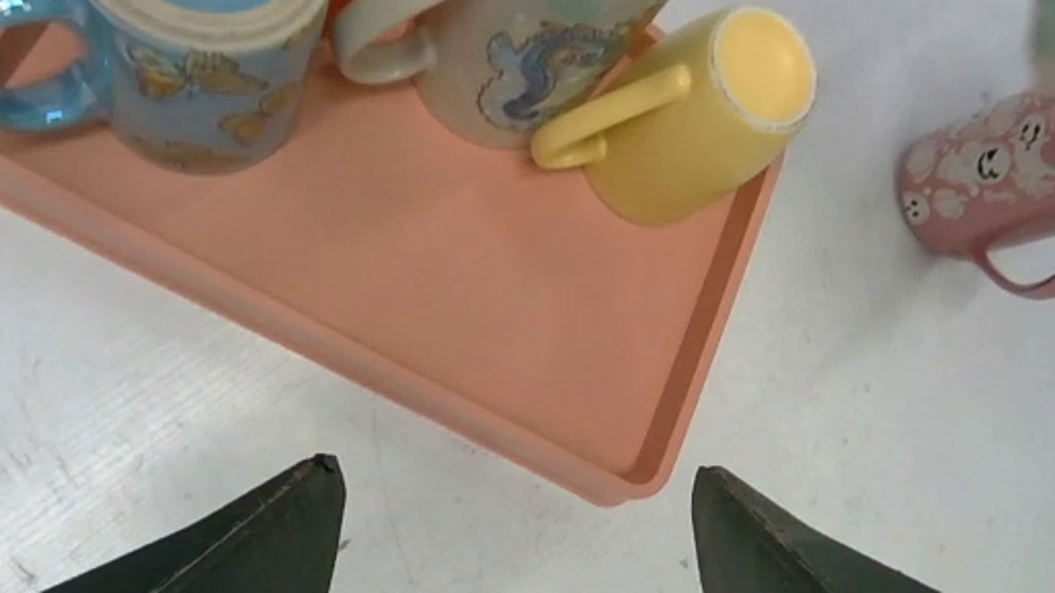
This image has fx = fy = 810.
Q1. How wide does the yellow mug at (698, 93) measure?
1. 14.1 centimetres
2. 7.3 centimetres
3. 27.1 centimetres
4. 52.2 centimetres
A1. 2

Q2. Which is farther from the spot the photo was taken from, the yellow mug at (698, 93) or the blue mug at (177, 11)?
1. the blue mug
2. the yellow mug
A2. 2

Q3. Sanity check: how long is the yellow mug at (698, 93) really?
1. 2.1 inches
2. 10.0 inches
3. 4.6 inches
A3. 3

